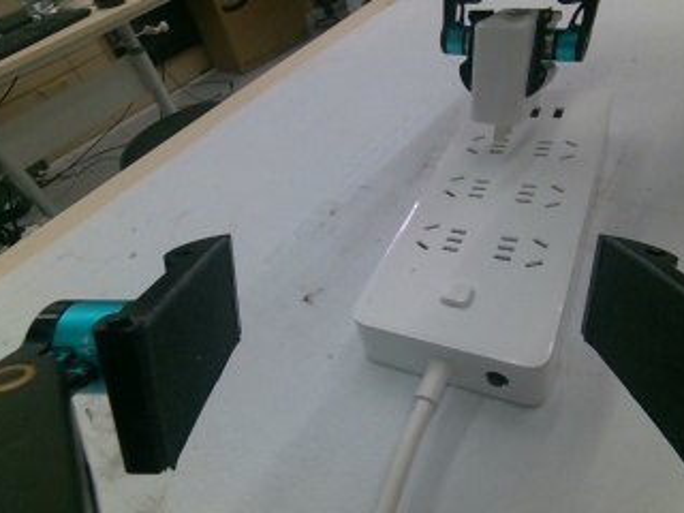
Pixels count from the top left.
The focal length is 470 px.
If I'm looking through this camera, how far away is the white rectangular power strip seen at (499, 229), in cm? Answer in a sentence. Answer: The camera is 22.4 centimeters from the white rectangular power strip seen at (499, 229).
Please tell me the depth of the spot at (263, 195) as seen from the camera. I need it in cm. Answer in a sentence. Answer: It's 35.7 centimeters away.
I'd like the distance from the camera to the spot at (603, 231). I need it in cm. Tell me briefly. Answer: Roughly 24.4 centimeters.
nearer the camera? the spot at (411, 437) or the spot at (543, 37)
Answer in a sentence. Answer: The spot at (411, 437) is closest.
Taking depth into account, what's the distance between the white rectangular power strip seen at (499, 229) and the spot at (332, 208), in cm? Tell me briefly. Answer: Approximately 13.0 centimeters.
depth from camera for the spot at (332, 208)
I need it in cm. Tell me briefly. Answer: 32.2 centimeters or so.
